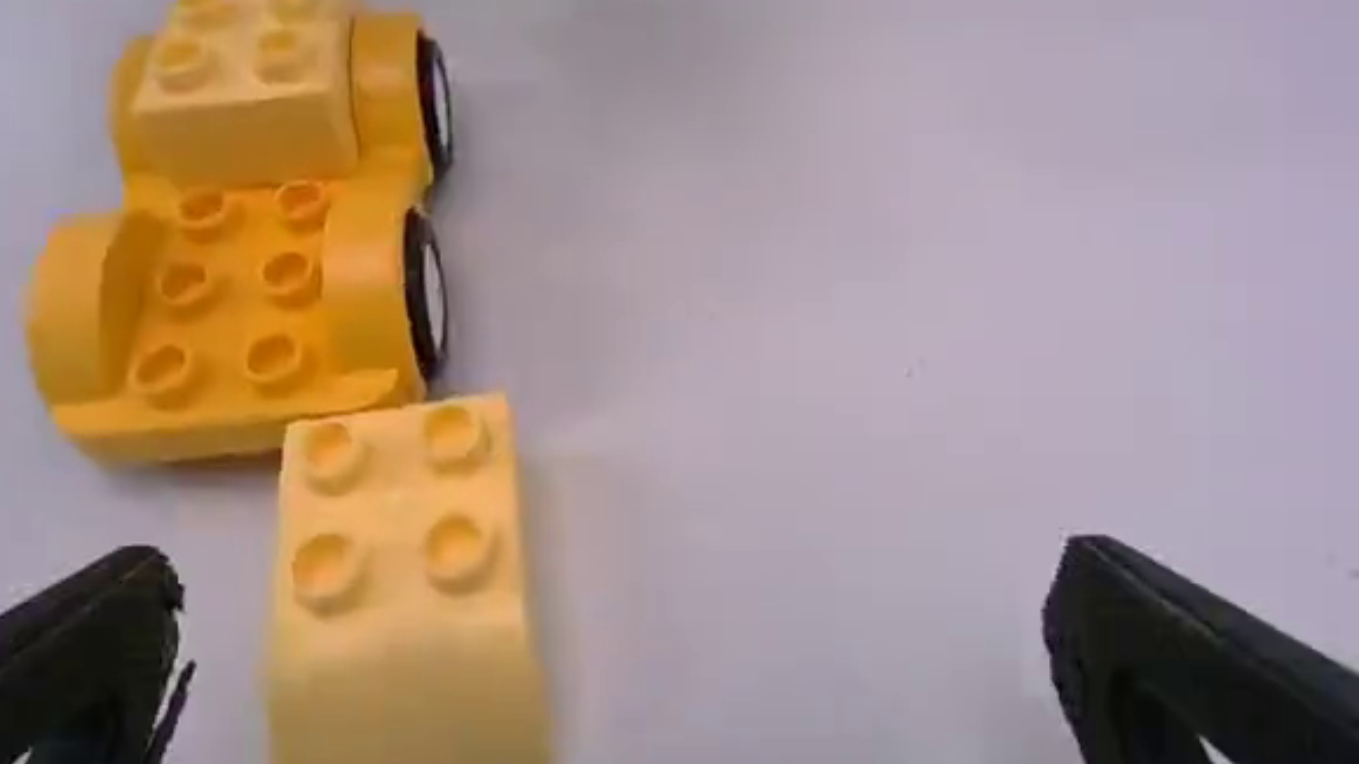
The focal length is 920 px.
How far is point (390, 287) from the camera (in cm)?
13.8
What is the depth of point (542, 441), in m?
0.152
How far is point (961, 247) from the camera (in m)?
0.176
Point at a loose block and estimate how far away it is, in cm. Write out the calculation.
Position in the image: (411, 645)
Endpoints: (268, 630), (531, 592)
Size in pixels = sqrt((531 - 268)**2 + (630 - 592)**2) = 266 px
Real size ~ 3.3 cm
Distance from the camera = focal length * real size / size in pixels = 920 * 3.3 / 266 = 11.4 cm
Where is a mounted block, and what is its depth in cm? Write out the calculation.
Position in the image: (247, 111)
Endpoints: (139, 82), (347, 82)
Size in pixels = 347 - 139 = 208 px
Real size ~ 3.4 cm
Distance from the camera = focal length * real size / size in pixels = 920 * 3.4 / 208 = 15.0 cm
